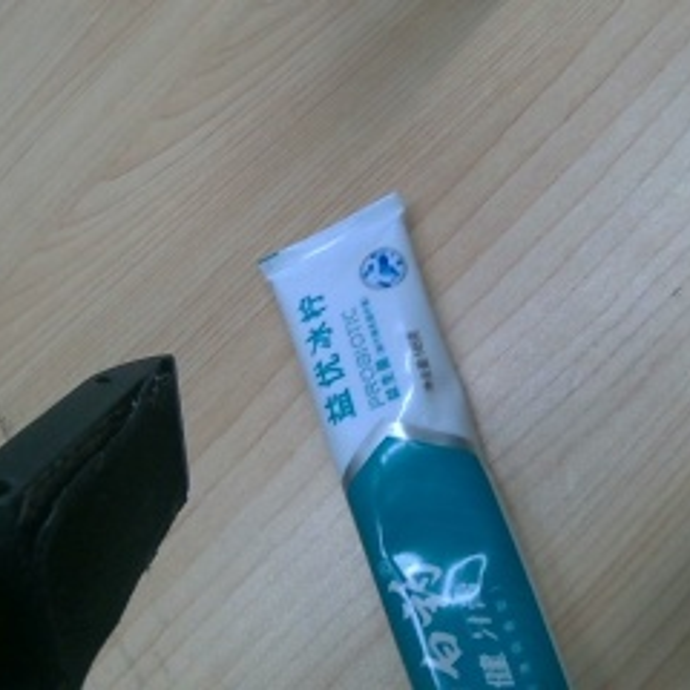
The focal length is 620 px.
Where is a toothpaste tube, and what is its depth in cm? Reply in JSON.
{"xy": [472, 636], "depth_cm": 13.5}
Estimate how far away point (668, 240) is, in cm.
16.0
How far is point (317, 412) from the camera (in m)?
0.16
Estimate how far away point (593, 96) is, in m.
0.17
